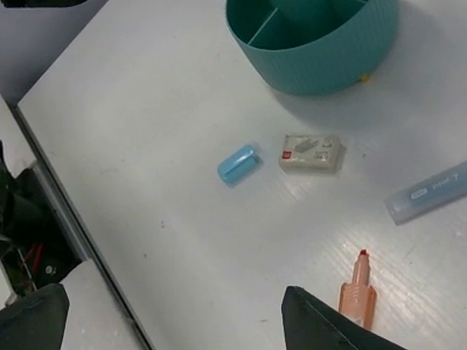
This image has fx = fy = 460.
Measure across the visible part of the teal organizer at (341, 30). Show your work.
Physical span ≈ 15.3 cm
Edge pixels: (230, 28), (397, 28)
Apparent span = 397 - 230 = 167 px
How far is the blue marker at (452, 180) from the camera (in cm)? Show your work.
Physical span ≈ 2.4 cm
Edge pixels: (448, 170), (459, 196)
Apparent span = √((459 - 448)² + (196 - 170)²) = 28 px
Distance = focal length · physical span / apparent span = 460 · 2.4 / 28 = 39.4 cm
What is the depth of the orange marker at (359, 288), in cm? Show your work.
Physical span ≈ 2.6 cm
Edge pixels: (342, 286), (374, 291)
Apparent span = √((374 - 342)² + (291 - 286)²) = 32 px
Distance = focal length · physical span / apparent span = 460 · 2.6 / 32 = 37.4 cm
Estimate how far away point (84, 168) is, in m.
0.617
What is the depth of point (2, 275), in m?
0.636
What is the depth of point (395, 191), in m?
0.399
